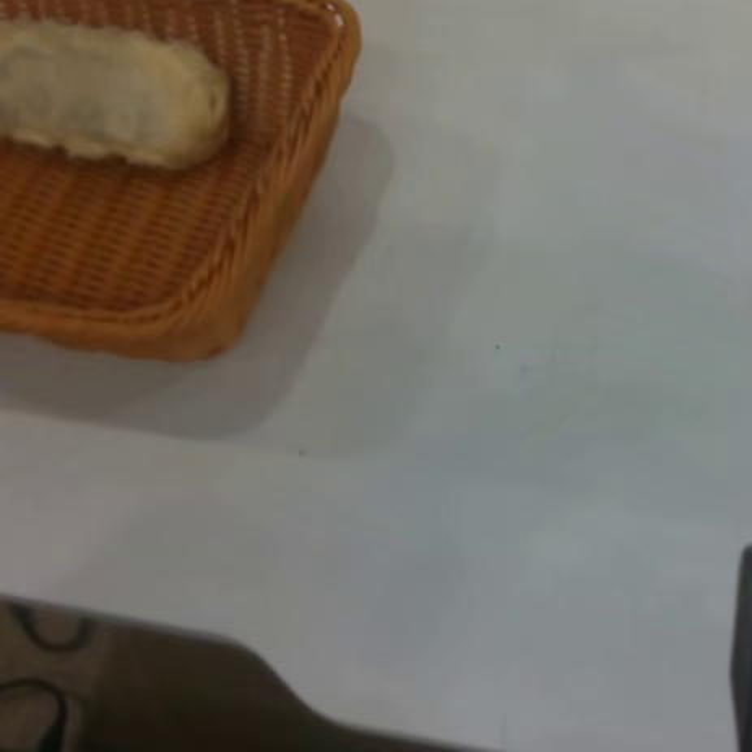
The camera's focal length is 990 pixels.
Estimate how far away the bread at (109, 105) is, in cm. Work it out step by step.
Real size ≈ 6.3 cm
Endpoints: (103, 158), (120, 29)
Apparent size = √((120 − 103)² + (158 − 29)²) = 130 px
Depth = focal length × real size ÷ apparent size = 990 × 6.3 ÷ 130 = 48.0 cm
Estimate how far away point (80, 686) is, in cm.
102.5
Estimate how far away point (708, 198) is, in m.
0.514
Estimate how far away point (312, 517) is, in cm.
43.4
